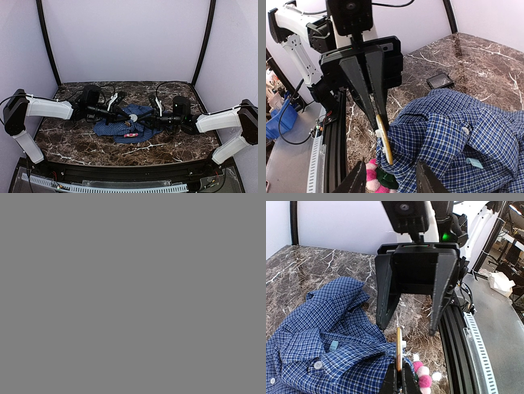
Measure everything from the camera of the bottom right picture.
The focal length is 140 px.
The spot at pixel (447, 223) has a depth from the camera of 8 inches.
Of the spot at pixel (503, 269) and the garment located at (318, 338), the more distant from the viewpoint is the spot at pixel (503, 269).
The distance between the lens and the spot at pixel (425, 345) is 12 inches.
